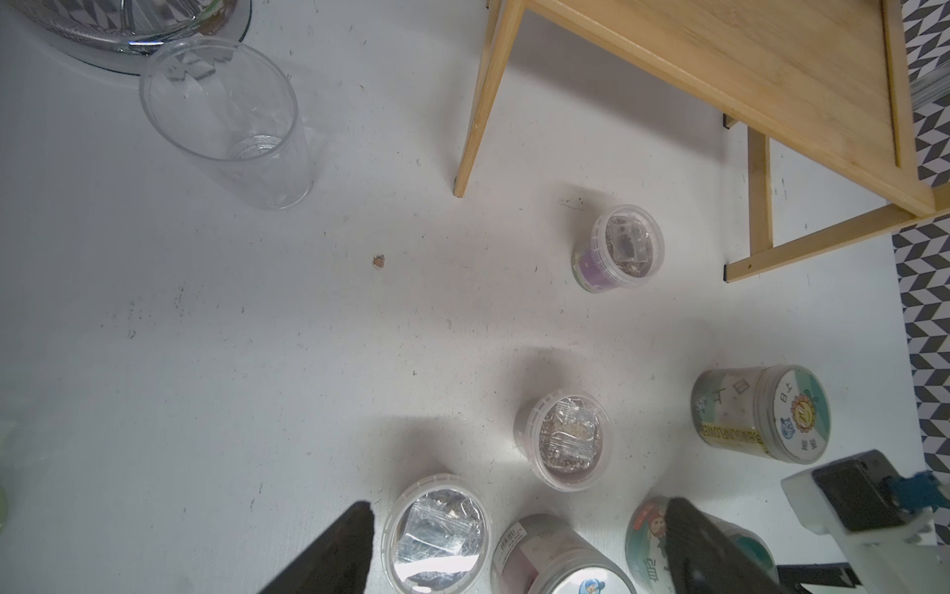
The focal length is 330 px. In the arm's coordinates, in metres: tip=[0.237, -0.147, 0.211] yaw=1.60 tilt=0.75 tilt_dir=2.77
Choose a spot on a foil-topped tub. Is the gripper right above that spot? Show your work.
Foil-topped tub: at (437, 535)
Spot straight below the gripper: (420, 432)
Offset right in the image ≈ 0.006 m
Offset up in the image ≈ -0.054 m
Image right, in the arm's axes = (cos(yaw), sin(yaw)) = (cos(1.60), sin(1.60)) = (-0.029, 1.000)
Image up, in the arm's axes = (-sin(yaw), cos(yaw)) = (-1.000, -0.029)
Move = offset right × image right + offset up × image up = 0.006 × (-0.029, 1.000) + (-0.054) × (-1.000, -0.029) = (0.054, 0.008) m
New position = tip + move = (0.237, -0.147) + (0.054, 0.008) = (0.291, -0.139) m
Length of the move = √(0.054² + 0.008²) = 0.055 m
Lined up (within 0.02 m)? 0.055 ≥ 0.02, so no
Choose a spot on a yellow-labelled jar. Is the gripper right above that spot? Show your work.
Yellow-labelled jar: at (761, 416)
Spot straight below the gripper: (420, 432)
Offset right in the image ≈ 0.290 m
Offset up in the image ≈ 0.012 m
Image right, in the arm's axes = (cos(yaw), sin(yaw)) = (cos(1.60), sin(1.60)) = (-0.029, 1.000)
Image up, in the arm's axes = (-sin(yaw), cos(yaw)) = (-1.000, -0.029)
Move = offset right × image right + offset up × image up = 0.290 × (-0.029, 1.000) + 0.012 × (-1.000, -0.029) = (-0.020, 0.290) m
New position = tip + move = (0.237, -0.147) + (-0.020, 0.290) = (0.217, 0.143) m
Length of the move = √((-0.020)² + 0.290²) = 0.291 m
Lined up (within 0.02 m)? 0.291 ≥ 0.02, so no
